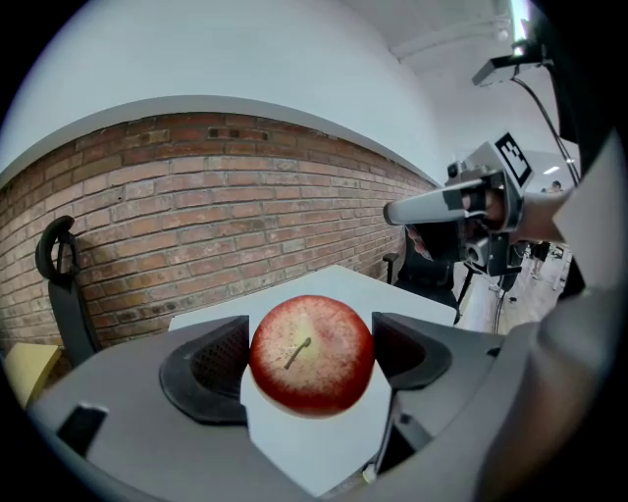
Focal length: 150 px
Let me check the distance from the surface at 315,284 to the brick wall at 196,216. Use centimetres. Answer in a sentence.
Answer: Measured point to point, the surface at 315,284 and the brick wall at 196,216 are 52.8 cm apart.
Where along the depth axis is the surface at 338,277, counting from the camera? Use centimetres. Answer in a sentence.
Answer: The distance from the camera to the surface at 338,277 is 67.9 cm.
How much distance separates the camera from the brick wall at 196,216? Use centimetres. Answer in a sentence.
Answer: Looking through the camera, the brick wall at 196,216 is about 41.4 cm away.
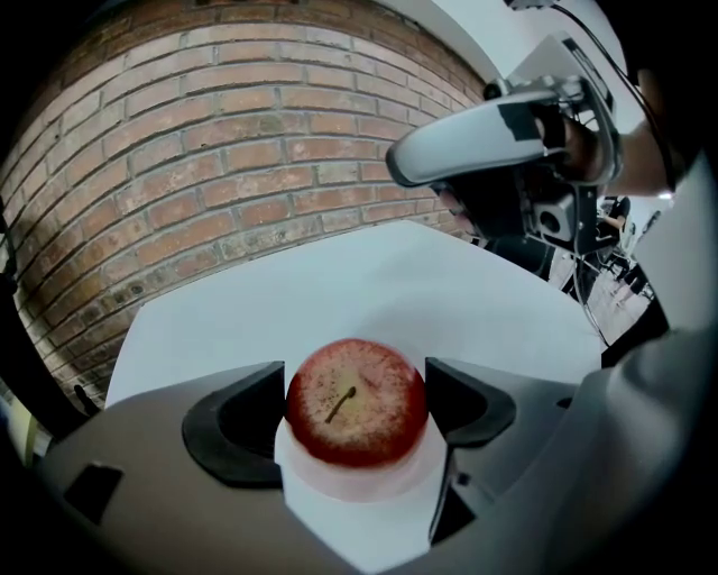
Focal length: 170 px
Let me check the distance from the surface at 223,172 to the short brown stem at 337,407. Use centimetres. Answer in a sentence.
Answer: Measured point to point, the surface at 223,172 and the short brown stem at 337,407 are 40.4 cm apart.
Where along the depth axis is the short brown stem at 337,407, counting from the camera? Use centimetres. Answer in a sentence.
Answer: The distance from the camera to the short brown stem at 337,407 is 7.7 cm.
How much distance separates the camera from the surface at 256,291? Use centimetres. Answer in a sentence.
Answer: Looking through the camera, the surface at 256,291 is about 26.7 cm away.
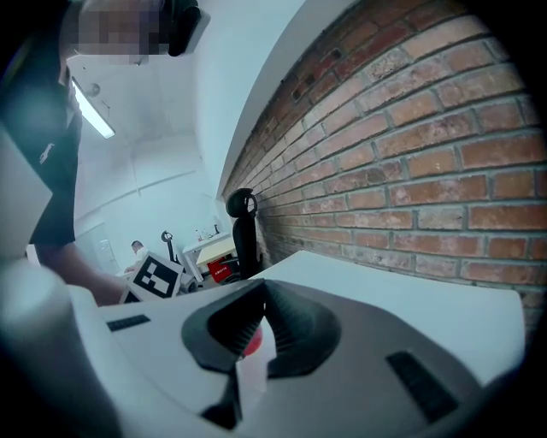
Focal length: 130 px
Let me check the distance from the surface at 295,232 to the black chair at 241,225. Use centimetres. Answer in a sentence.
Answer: Measured point to point, the surface at 295,232 and the black chair at 241,225 are 28.2 cm apart.
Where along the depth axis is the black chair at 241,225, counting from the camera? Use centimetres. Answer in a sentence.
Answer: The distance from the camera to the black chair at 241,225 is 65.1 cm.
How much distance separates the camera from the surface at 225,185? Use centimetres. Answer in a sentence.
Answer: Looking through the camera, the surface at 225,185 is about 159.6 cm away.
